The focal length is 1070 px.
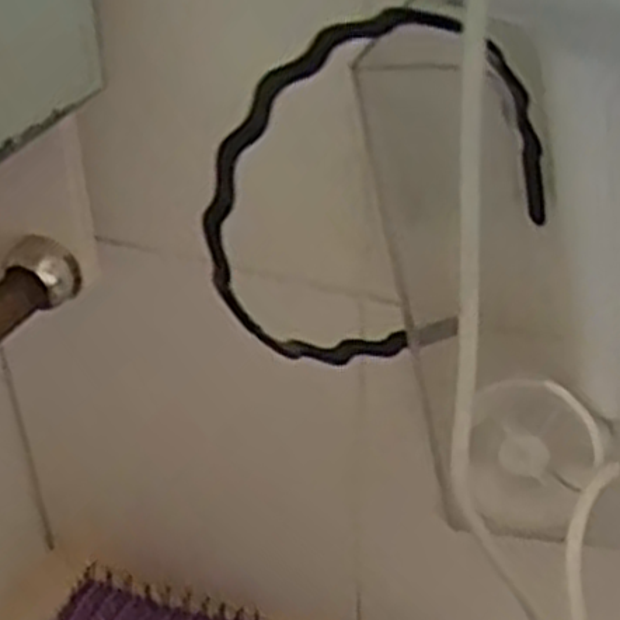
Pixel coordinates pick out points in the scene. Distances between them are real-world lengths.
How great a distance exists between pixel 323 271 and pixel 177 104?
0.315ft

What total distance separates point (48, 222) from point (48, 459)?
0.723 ft

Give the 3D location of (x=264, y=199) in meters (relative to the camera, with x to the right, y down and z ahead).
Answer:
(-0.019, -0.049, 0.500)

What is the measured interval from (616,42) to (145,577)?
0.485m

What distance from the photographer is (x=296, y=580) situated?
2.118ft

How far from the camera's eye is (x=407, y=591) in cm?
61.4

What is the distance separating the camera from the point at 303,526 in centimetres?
62.6

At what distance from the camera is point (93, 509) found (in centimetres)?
66.6

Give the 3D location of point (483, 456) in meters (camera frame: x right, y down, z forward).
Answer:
(0.069, 0.058, 0.416)

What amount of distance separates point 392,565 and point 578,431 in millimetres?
242

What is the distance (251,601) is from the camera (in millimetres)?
659

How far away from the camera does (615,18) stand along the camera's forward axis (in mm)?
293

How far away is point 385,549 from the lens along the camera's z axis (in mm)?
608

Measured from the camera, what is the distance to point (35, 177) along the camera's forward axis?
47.4 cm

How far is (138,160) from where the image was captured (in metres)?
0.522

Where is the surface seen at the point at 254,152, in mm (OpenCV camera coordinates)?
(-22, -68, 486)
